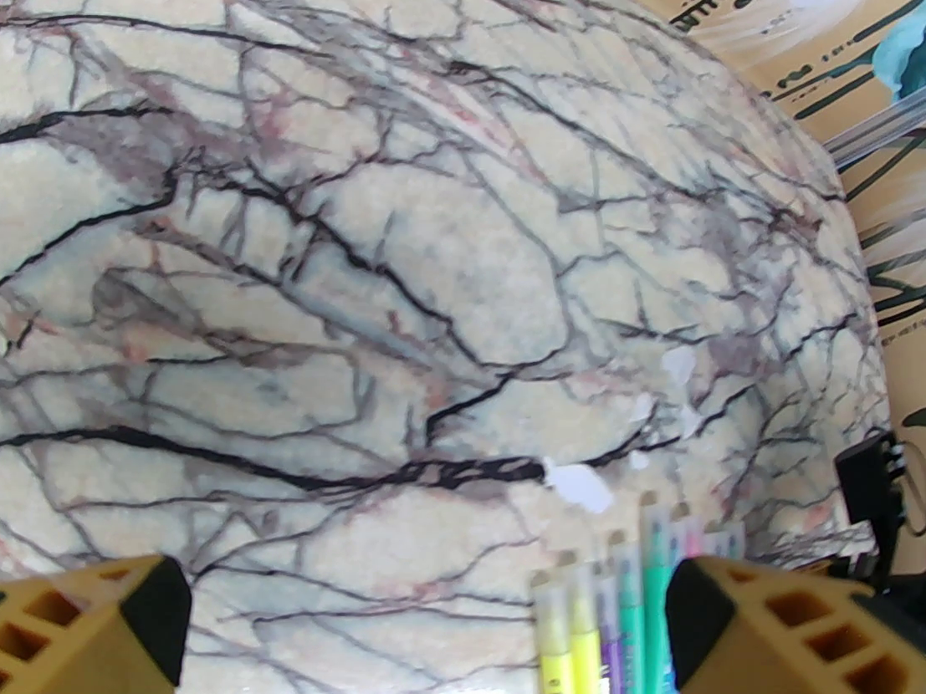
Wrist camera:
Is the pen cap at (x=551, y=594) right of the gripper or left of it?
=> right
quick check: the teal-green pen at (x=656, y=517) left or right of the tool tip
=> right
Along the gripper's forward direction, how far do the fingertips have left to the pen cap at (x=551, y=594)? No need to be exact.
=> 8 centimeters
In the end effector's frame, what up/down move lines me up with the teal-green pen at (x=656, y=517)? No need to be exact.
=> down 15 centimeters
